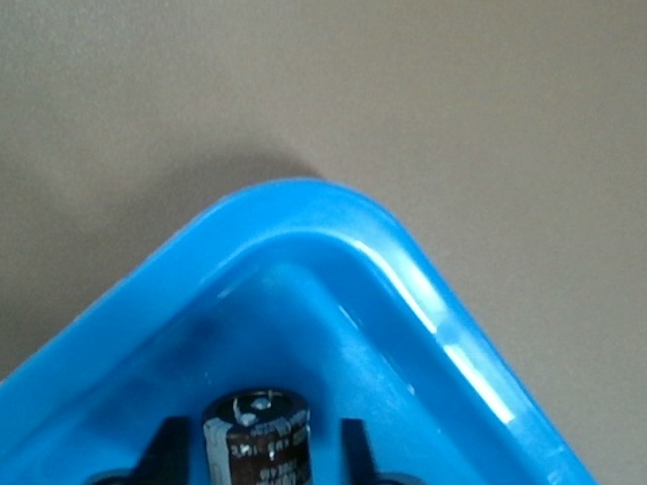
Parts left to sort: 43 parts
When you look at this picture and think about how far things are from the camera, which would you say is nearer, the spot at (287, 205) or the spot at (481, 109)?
It looks like the spot at (287, 205) is nearer.
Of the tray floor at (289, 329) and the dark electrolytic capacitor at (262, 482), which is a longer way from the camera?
The tray floor.
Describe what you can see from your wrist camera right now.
I see the rounded corner of a glossy blue plastic tray resting on a plain brownish-grey surface. At the bottom of the view, a dark cylindrical component with pale markings sits in the tray between my two black gripper fingers.
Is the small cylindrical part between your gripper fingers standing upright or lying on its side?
Standing upright
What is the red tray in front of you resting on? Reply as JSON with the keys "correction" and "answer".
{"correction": "The tray is blue, not red.", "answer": "It is resting on a plain brownish-grey surface."}
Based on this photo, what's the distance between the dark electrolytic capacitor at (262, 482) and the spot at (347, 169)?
Roughly 9.0 cm.
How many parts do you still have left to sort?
I still have 43 parts left to sort.
